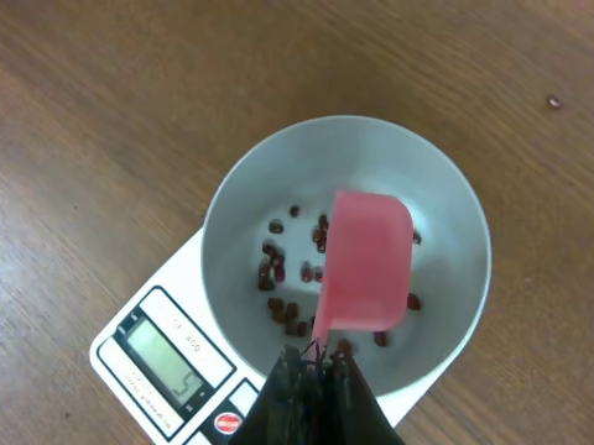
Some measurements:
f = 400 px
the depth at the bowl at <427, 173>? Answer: roughly 181 mm
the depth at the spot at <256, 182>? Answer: roughly 191 mm
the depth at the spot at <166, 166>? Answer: roughly 280 mm
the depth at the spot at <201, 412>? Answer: roughly 221 mm
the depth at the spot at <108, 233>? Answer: roughly 273 mm
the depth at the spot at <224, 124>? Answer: roughly 283 mm
